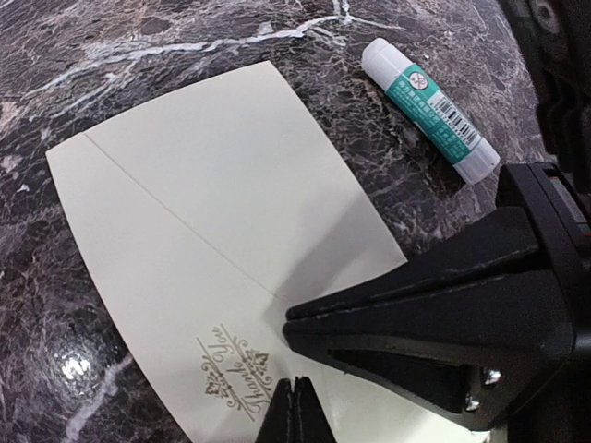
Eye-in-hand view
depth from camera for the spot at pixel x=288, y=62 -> 14 cm
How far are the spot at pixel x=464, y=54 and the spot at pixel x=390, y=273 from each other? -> 21 cm
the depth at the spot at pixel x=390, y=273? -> 8 cm
